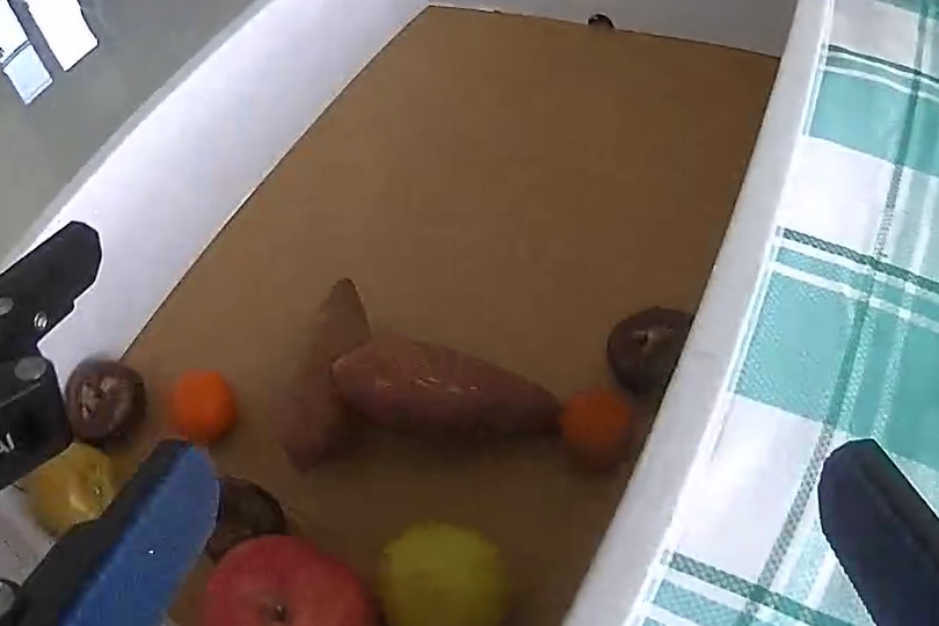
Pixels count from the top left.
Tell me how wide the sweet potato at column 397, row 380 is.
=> Roughly 1.3 inches.
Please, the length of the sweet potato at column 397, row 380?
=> Roughly 3.8 inches.
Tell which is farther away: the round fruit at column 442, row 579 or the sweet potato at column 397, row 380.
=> The sweet potato.
